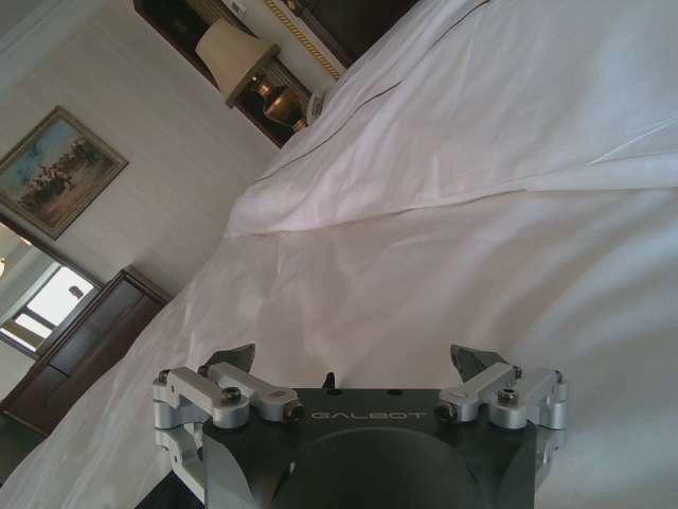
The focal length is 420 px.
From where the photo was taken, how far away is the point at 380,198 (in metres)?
0.437

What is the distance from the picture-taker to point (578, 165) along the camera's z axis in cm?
21.8

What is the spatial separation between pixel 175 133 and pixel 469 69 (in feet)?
11.048

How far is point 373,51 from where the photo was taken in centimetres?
151.8

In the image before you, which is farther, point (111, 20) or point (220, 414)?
point (111, 20)

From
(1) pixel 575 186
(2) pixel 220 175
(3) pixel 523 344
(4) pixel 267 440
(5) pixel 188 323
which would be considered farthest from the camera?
(2) pixel 220 175

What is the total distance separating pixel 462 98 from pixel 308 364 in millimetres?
244

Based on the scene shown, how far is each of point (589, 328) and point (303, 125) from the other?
2331 mm

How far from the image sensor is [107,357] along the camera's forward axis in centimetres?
276.7

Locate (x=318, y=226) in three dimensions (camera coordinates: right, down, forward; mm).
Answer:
(-25, -48, 631)

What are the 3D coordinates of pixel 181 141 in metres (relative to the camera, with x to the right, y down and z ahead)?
(-1.225, -0.936, 3.310)

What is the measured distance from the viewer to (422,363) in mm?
244

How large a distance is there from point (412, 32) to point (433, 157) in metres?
0.298

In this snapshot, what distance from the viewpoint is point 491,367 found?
0.147 metres

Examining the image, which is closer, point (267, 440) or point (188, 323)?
point (267, 440)

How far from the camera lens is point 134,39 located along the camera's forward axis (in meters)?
3.158

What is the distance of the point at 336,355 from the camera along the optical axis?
308 mm

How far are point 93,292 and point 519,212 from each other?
3.452m

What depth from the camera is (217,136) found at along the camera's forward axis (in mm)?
3405

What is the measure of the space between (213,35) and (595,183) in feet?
7.600

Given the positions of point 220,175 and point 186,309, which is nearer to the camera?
point 186,309

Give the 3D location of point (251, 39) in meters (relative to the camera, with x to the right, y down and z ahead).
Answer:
(-0.433, -1.138, 2.146)

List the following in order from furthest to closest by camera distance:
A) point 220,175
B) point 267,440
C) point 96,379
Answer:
point 220,175 > point 96,379 > point 267,440
